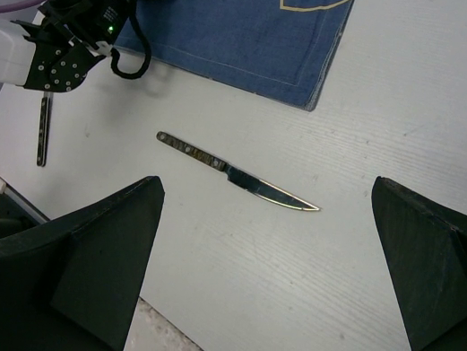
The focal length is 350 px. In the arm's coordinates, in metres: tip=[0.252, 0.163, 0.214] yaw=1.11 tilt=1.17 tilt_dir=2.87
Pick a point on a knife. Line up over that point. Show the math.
Knife: pixel (237, 174)
Spot straight below the gripper: (360, 210)
Gap right in the picture ≈ -0.132 m
Gap up in the picture ≈ 0.044 m
Picture right, in the arm's axes = (cos(yaw), sin(yaw)) = (cos(1.11), sin(1.11)) = (0.445, 0.896)
Picture up, in the arm's axes = (-sin(yaw), cos(yaw)) = (-0.896, 0.445)
Move = gap right · picture right + gap up · picture up = -0.132 · (0.445, 0.896) + 0.044 · (-0.896, 0.445) = (-0.098, -0.099) m
Target = tip + move = (0.252, 0.163) + (-0.098, -0.099) = (0.154, 0.064) m
Distance to move = √((-0.098)² + (-0.099)²) = 0.139 m
Already lined up (within 0.02 m)? 0.139 ≥ 0.02, so no
